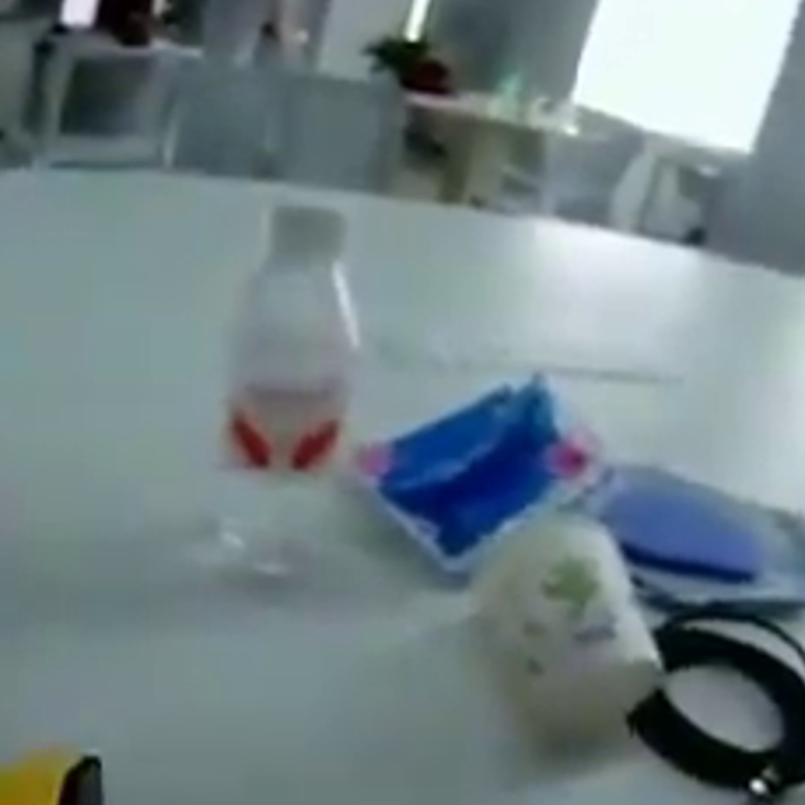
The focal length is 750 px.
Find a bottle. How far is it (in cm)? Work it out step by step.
Pixel: (295, 341)
Opposite edges: (229, 381), (346, 399)
Span in the image = sqrt((346 - 229)**2 + (399 - 381)**2) = 118 px
True span ~ 5.0 cm
Distance from the camera = focal length * true span / span in the image = 750 * 5.0 / 118 = 31.8 cm
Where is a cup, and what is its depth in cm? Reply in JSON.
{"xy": [554, 593], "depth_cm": 30.9}
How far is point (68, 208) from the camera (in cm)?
76.8
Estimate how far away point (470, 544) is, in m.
0.390
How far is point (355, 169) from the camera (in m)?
1.379
